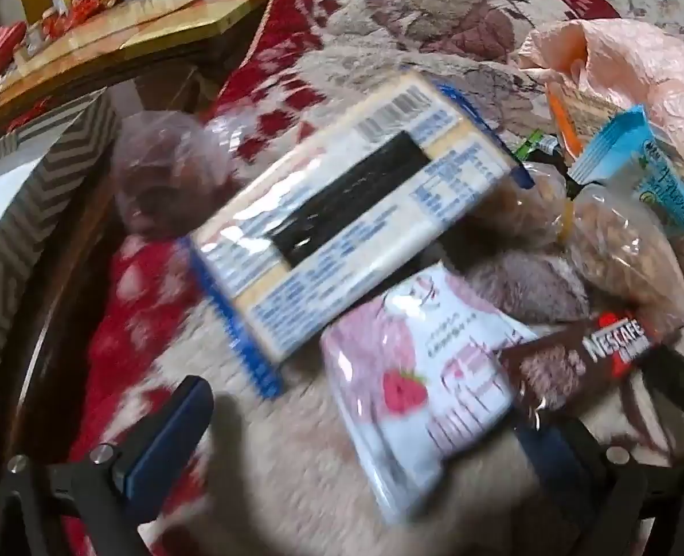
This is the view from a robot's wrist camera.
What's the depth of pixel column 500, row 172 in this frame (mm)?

~109 mm

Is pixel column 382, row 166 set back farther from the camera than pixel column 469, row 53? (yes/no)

no

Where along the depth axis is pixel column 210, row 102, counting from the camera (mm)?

~278 mm

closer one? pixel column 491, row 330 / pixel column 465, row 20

pixel column 491, row 330

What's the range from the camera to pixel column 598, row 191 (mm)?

~114 mm

